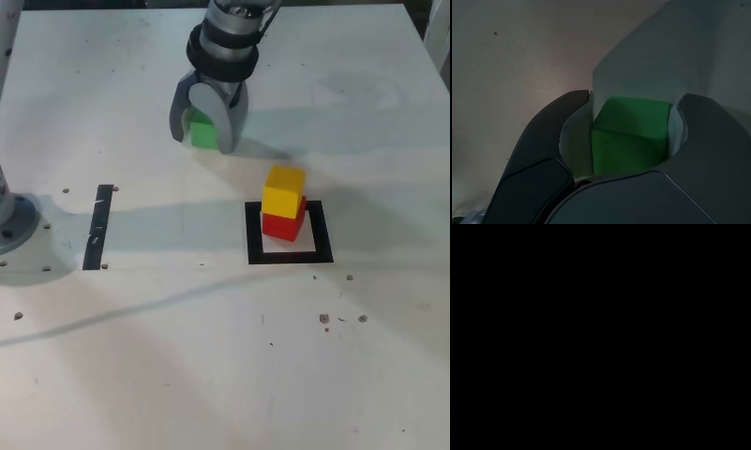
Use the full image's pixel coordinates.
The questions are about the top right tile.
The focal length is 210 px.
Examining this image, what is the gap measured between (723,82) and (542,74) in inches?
4.64

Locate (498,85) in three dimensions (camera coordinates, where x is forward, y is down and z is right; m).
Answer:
(0.171, -0.023, -0.088)

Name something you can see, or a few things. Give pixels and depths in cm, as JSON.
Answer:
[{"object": "green cube", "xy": [630, 135], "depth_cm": 10.2}]

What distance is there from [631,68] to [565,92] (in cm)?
5.3

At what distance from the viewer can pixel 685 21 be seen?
107 mm

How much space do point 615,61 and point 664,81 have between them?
33 millimetres

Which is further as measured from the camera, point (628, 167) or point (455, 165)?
point (455, 165)

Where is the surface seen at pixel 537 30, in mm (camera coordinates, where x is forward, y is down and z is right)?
(134, -53, -42)

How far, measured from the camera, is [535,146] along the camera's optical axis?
0.254 feet

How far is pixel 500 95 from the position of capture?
17.6cm

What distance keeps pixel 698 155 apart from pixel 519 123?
16.2 cm

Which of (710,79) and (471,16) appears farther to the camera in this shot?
(471,16)

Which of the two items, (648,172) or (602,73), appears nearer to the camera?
(648,172)

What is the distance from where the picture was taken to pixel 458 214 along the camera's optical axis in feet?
1.197

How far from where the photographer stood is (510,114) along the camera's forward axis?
0.185 metres

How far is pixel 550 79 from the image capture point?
152 millimetres

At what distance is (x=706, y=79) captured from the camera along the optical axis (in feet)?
0.393

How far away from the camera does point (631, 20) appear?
11.4 centimetres
